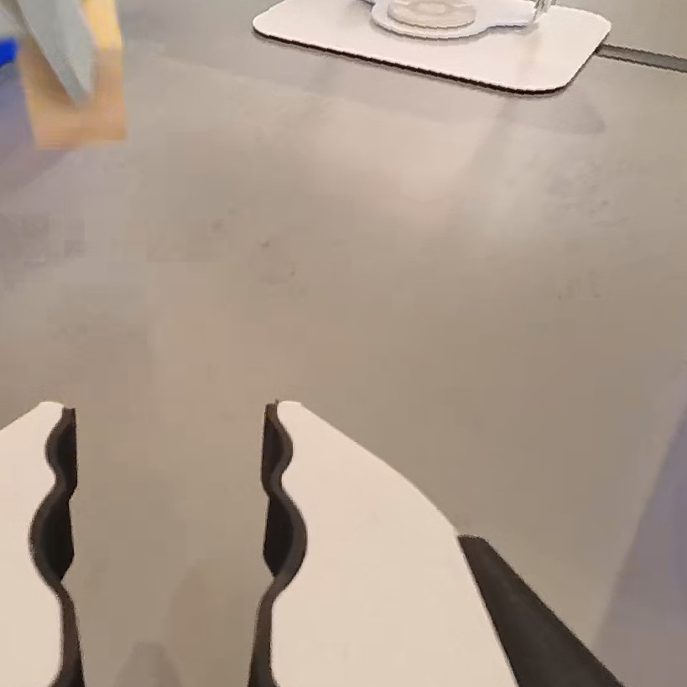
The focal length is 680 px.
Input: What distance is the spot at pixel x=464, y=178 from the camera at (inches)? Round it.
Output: 16 in
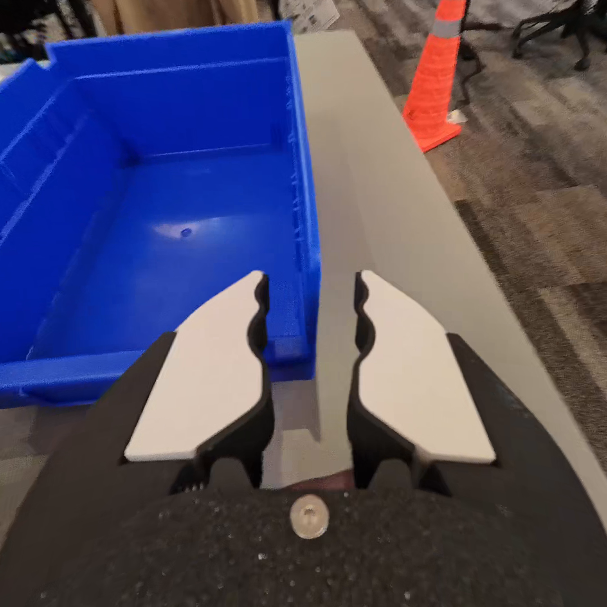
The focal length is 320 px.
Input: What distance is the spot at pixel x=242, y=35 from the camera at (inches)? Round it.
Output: 11 in
